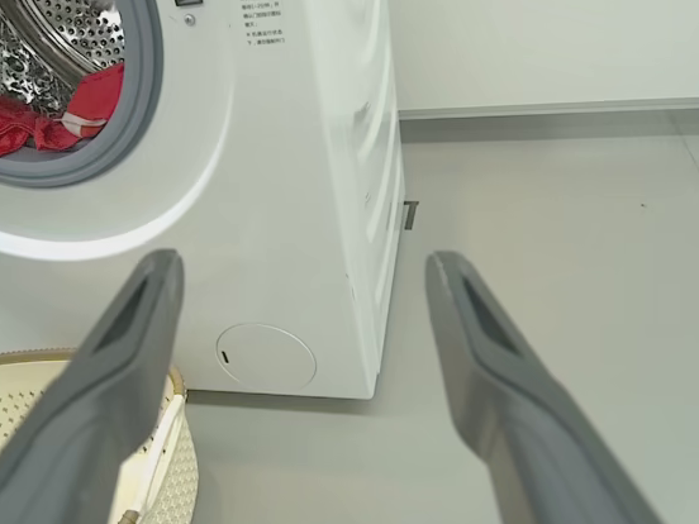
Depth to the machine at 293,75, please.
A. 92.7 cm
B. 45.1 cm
B
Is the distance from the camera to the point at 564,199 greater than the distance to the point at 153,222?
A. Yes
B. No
A
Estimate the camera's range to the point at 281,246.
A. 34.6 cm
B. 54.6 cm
B
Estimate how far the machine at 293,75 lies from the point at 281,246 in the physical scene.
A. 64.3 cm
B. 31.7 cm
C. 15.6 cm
C
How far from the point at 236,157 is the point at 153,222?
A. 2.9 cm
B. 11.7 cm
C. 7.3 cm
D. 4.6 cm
B
